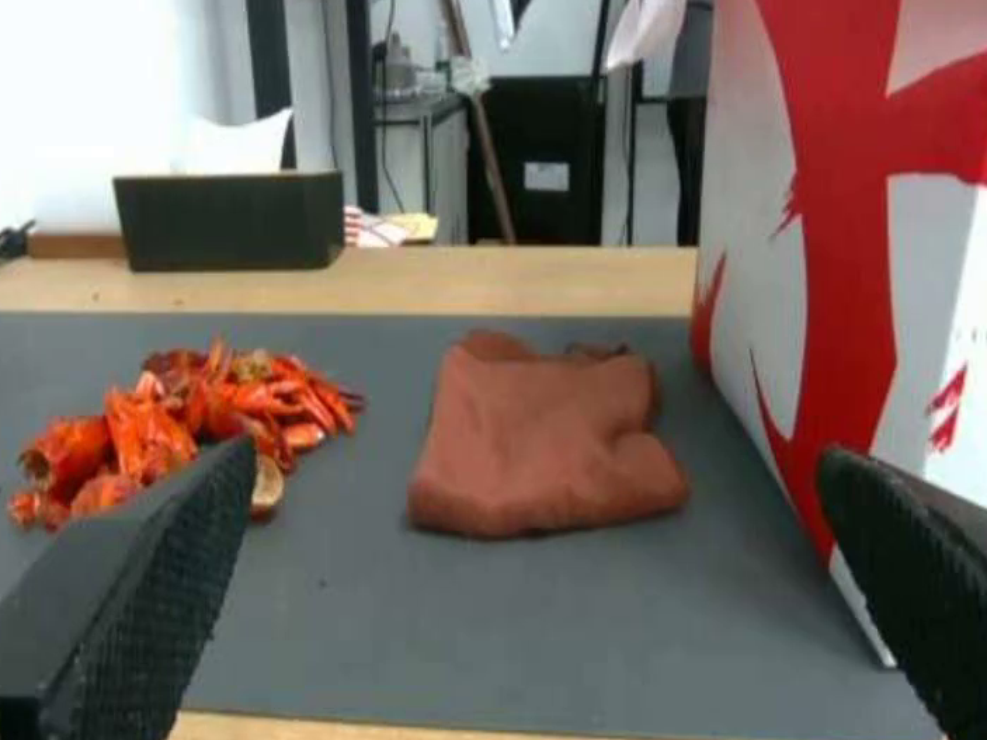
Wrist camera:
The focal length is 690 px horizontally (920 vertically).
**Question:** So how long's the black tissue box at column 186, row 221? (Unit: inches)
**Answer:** about 9.5 inches

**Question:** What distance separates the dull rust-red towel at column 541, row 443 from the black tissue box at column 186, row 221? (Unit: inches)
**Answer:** about 22.3 inches

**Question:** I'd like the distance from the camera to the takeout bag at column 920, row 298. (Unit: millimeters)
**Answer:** about 226 millimeters

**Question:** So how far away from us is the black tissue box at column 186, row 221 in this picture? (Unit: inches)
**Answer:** about 29.7 inches

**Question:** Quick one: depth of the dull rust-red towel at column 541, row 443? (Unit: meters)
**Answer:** about 0.346 meters

